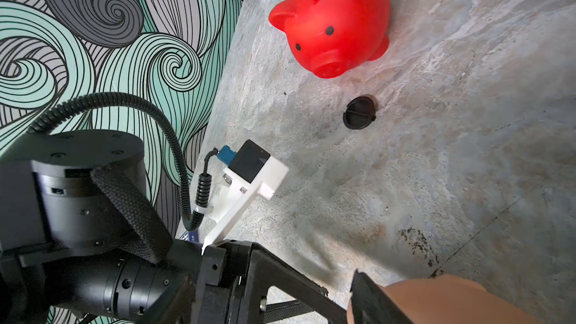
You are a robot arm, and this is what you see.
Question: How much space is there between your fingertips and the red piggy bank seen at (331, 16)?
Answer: 0.205 metres

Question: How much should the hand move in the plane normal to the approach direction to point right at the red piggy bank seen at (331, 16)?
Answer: 0.056 metres right, 0.105 metres up

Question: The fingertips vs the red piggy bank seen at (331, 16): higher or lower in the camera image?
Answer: lower

